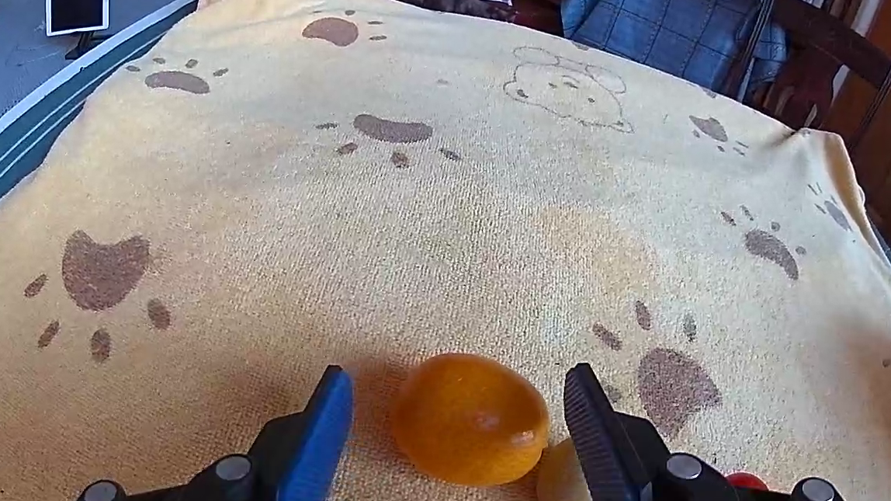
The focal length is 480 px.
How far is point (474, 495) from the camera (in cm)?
13.1
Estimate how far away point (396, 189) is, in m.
0.205
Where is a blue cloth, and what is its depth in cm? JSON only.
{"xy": [672, 2], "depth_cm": 107.4}
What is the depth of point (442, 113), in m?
0.272
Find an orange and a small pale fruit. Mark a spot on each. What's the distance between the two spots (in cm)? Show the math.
Orange: pixel (469, 417), depth ≈ 11.6 cm
Small pale fruit: pixel (561, 480), depth ≈ 12.3 cm
Gap across the image ≈ 3.5 cm
Depth gap = 12.3 - 11.6 = 0.7 cm
Distance = sqrt(gap across the image^2 + depth gap^2) = sqrt(3.5^2 + 0.7^2) = 3.6 cm
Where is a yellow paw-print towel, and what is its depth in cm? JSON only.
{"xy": [384, 204], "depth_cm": 19.8}
